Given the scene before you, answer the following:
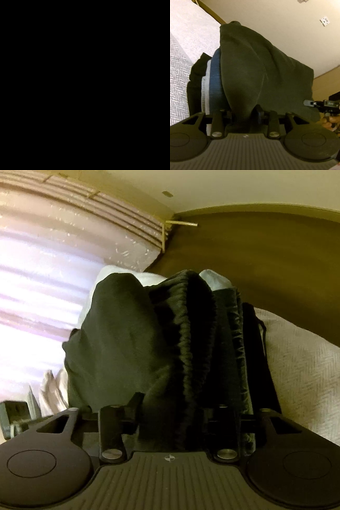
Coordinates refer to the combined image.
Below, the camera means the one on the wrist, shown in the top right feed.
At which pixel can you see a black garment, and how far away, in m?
(195, 78), 0.224 m

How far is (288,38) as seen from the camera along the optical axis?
102.1cm

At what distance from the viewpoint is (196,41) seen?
26.0 cm

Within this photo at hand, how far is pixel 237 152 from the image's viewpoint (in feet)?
0.149

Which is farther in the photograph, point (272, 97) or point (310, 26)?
point (310, 26)

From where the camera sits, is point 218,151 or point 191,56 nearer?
point 218,151

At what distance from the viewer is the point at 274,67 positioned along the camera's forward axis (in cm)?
20.9

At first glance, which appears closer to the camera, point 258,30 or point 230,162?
point 230,162

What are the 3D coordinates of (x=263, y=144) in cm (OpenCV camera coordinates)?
(0.6, 3.7, 5.3)

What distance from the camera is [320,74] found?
3.514 ft

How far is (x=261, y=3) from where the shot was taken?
86.4 centimetres

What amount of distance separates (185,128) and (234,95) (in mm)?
80

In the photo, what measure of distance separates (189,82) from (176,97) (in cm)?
5.4

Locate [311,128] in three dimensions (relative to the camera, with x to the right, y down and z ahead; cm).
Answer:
(4.7, 3.5, 6.4)

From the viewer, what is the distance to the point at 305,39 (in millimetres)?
918

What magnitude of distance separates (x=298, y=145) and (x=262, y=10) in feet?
4.188

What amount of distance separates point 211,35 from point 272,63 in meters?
0.262

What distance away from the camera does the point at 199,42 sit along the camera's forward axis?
267 mm
